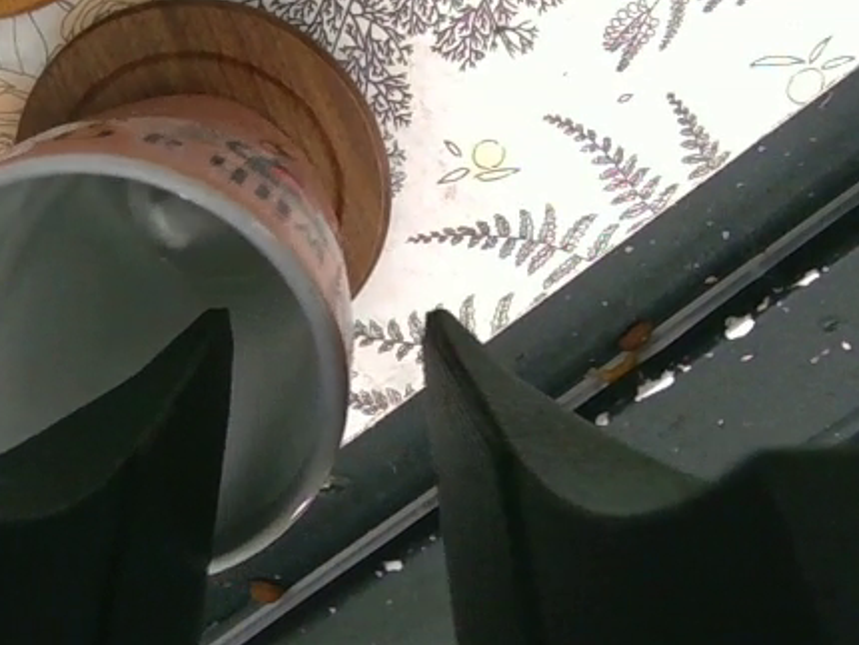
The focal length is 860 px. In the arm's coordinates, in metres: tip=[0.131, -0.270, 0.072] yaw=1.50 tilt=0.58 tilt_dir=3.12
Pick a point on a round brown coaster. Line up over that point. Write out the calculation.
Round brown coaster: pixel (178, 46)
Spot straight below the gripper: (342, 222)
Gap right in the picture ≈ -0.037 m
Gap up in the picture ≈ 0.040 m
Picture right, in the arm's axes = (cos(yaw), sin(yaw)) = (cos(1.50), sin(1.50)) = (0.071, 0.997)
Picture up, in the arm's axes = (-sin(yaw), cos(yaw)) = (-0.997, 0.071)
Move = gap right * picture right + gap up * picture up = -0.037 * (0.071, 0.997) + 0.040 * (-0.997, 0.071) = (-0.043, -0.034) m
Goal = tip + move = (0.131, -0.270) + (-0.043, -0.034) = (0.088, -0.304) m
Length of the move = sqrt((-0.043)^2 + (-0.034)^2) = 0.055 m
Lined up to begin with (within 0.02 m)? 0.055 >= 0.02, so no
